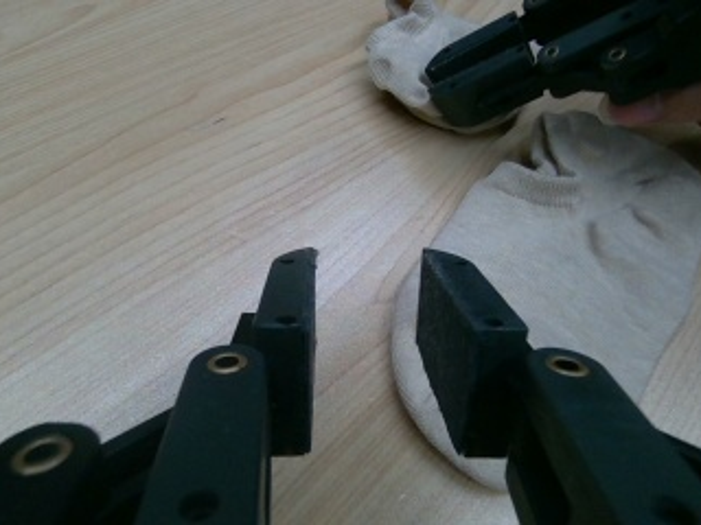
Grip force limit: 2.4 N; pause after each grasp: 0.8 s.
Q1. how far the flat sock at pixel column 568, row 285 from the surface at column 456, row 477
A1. Estimated: 0.081 m.

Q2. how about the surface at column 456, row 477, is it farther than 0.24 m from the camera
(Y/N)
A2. N.

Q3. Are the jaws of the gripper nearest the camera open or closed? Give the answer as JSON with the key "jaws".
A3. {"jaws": "open"}

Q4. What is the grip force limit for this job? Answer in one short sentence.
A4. The grip force limit is 2.4 N.

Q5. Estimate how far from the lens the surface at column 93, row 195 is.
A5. I'd say 0.171 m.

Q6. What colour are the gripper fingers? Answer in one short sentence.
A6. The gripper fingers are black.

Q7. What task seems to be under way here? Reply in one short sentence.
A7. Grippers seem to be handling a pair of socks, perhaps to fold or sort them.

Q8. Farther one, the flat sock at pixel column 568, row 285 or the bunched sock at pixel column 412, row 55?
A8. I'd go with the bunched sock.

